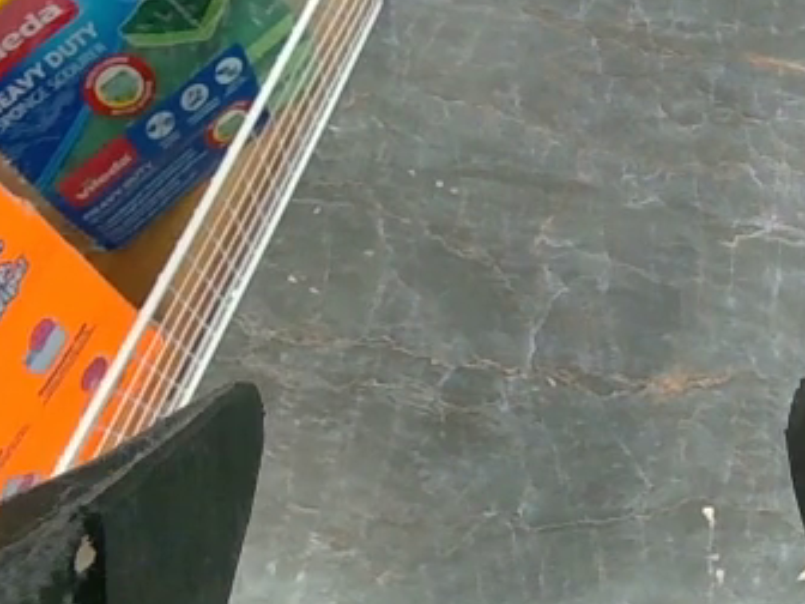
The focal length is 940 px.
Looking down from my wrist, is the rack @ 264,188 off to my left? Yes.
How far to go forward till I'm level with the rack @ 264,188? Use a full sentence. The forward distance from the fingertips along the gripper's pointing direction to the rack @ 264,188 is 20.6 centimeters.
